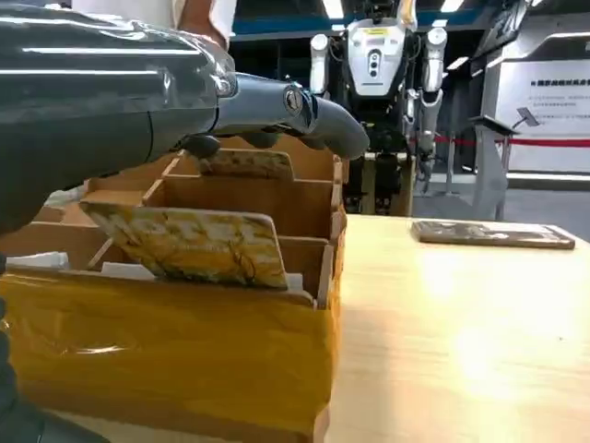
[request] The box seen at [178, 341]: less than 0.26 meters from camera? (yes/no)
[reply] yes
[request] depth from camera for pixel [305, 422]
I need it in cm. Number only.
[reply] 15.2
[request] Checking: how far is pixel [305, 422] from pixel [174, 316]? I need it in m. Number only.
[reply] 0.065
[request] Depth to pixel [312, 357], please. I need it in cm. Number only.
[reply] 14.4
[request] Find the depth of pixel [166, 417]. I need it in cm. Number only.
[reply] 16.3
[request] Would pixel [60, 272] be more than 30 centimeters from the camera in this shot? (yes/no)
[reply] no
